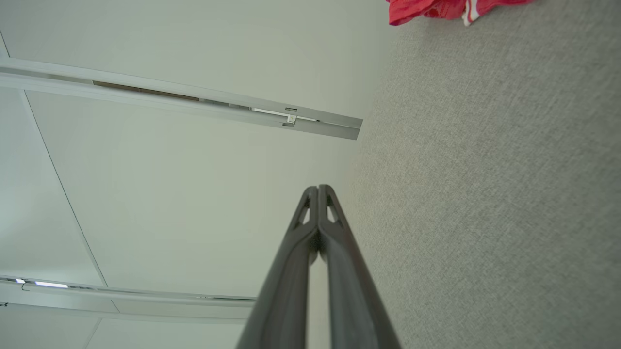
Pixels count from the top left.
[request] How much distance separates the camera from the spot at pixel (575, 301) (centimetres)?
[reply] approx. 10.9 centimeters
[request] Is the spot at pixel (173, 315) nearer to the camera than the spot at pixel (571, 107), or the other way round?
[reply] the spot at pixel (571, 107)
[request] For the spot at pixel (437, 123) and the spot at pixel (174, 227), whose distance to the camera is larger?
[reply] the spot at pixel (174, 227)
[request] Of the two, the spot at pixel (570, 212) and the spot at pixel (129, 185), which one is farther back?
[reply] the spot at pixel (129, 185)
